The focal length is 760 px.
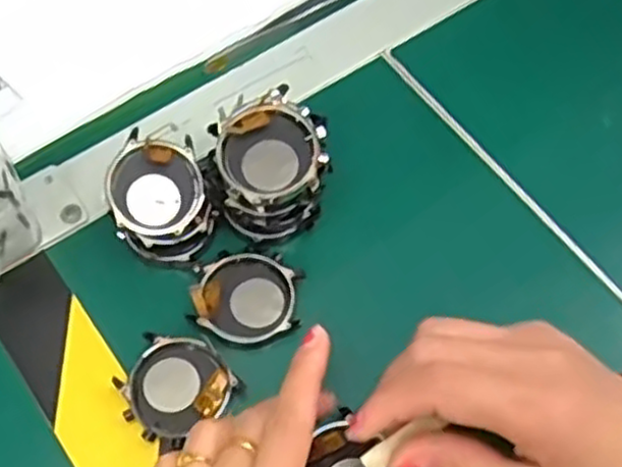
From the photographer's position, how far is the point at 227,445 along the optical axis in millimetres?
289

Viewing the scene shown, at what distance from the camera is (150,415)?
32.8 cm

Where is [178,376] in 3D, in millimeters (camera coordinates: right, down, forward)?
(-59, 64, 335)

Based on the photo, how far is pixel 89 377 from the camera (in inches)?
13.32

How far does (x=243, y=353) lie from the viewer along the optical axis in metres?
0.346

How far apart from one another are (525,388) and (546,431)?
0.015 m

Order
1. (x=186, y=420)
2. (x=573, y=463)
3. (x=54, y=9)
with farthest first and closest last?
1. (x=54, y=9)
2. (x=186, y=420)
3. (x=573, y=463)

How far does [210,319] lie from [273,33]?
185 millimetres

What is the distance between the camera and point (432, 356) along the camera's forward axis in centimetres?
27.9

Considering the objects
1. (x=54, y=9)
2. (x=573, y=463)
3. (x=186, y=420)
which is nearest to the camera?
(x=573, y=463)

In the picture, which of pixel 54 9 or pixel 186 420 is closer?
pixel 186 420

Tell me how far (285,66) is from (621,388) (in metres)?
0.247

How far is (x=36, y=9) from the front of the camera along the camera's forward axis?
0.441 metres

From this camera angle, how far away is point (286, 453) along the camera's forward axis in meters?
0.268

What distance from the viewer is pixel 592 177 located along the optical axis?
612 millimetres

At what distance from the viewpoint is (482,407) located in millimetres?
261

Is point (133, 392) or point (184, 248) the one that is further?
point (184, 248)

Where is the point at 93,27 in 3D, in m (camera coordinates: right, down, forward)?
(-0.126, -0.119, 0.442)

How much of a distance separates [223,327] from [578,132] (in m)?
0.375

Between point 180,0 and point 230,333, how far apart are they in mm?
218

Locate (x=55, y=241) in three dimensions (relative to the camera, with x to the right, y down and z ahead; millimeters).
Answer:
(-126, 4, 372)

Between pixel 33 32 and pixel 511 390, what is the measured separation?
1.091ft
